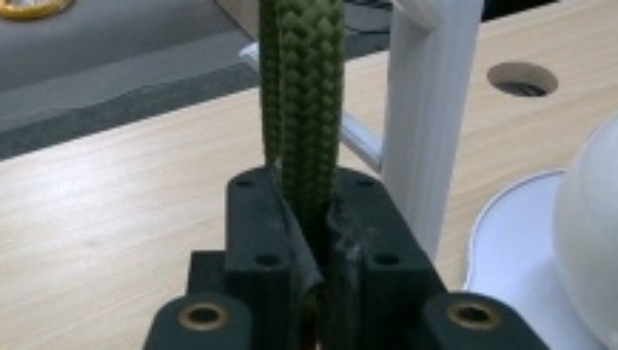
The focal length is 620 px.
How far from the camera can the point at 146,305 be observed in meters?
0.310

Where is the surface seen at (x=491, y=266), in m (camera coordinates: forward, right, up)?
(0.315, 0.089, -0.045)

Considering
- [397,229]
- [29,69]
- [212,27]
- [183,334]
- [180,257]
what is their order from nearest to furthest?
[183,334]
[397,229]
[180,257]
[29,69]
[212,27]

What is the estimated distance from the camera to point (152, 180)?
38.5 cm

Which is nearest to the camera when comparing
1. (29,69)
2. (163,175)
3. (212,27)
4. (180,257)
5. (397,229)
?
(397,229)

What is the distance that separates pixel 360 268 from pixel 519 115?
386 mm

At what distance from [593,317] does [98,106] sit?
161.5cm

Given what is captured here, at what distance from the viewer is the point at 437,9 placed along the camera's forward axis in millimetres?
135

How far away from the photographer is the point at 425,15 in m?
0.133

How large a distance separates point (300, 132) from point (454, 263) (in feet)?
0.842

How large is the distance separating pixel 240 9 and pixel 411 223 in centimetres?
186.2

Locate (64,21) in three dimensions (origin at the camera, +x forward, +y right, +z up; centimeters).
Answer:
(207.9, -85.5, 53.6)

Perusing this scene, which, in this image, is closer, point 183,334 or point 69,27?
point 183,334

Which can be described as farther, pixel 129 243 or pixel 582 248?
pixel 129 243

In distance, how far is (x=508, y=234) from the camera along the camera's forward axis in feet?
1.084

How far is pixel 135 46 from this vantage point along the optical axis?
1935mm

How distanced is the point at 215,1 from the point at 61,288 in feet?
6.494

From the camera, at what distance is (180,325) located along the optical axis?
6.9 cm

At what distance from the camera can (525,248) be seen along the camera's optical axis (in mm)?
323

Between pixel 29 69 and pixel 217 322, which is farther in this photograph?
pixel 29 69

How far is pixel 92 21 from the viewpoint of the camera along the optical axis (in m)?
2.078

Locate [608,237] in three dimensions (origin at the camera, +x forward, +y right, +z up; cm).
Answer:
(23.1, 10.6, -2.2)

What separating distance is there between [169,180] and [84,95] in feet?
4.822
